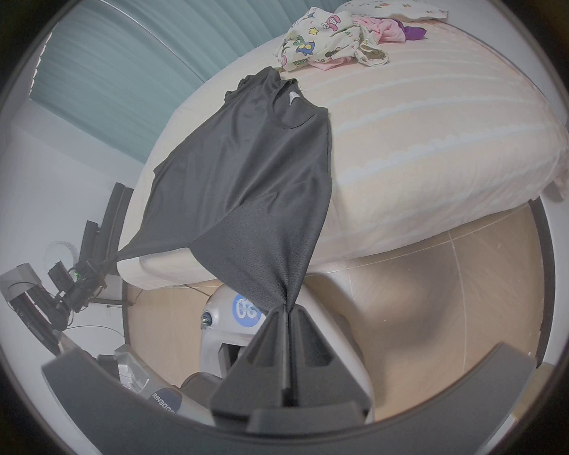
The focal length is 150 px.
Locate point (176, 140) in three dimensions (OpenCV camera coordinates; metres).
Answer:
(-0.472, -0.382, 0.527)

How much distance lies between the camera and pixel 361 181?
6.19 inches

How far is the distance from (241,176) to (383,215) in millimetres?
195

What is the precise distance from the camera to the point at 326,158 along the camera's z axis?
17.2cm

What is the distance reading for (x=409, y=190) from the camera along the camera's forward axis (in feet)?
0.467

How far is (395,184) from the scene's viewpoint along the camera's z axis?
0.477 feet

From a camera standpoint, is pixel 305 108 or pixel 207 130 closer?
pixel 305 108

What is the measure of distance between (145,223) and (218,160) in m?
0.339

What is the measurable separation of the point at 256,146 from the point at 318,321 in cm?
36.1

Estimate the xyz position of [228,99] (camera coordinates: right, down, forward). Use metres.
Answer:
(-0.170, -0.388, 0.365)

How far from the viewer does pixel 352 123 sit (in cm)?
17.6

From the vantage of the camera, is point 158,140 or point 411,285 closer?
point 411,285

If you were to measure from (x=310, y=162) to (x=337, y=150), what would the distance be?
1.59 inches

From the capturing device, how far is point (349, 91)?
19.7 centimetres

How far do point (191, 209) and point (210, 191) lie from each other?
5.9 centimetres

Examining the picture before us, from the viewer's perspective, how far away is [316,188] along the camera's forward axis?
15.6cm

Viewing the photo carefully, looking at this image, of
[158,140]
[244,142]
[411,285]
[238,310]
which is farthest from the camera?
[158,140]

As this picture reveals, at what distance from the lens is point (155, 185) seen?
42.4 centimetres

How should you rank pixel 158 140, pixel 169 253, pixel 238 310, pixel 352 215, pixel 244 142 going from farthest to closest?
pixel 158 140
pixel 238 310
pixel 169 253
pixel 244 142
pixel 352 215

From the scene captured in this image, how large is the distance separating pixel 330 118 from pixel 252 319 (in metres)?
0.433

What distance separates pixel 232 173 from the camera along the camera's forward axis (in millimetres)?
237

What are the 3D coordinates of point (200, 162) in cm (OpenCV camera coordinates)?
(-20.0, -15.6, 32.3)

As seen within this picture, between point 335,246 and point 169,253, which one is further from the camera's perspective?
point 169,253
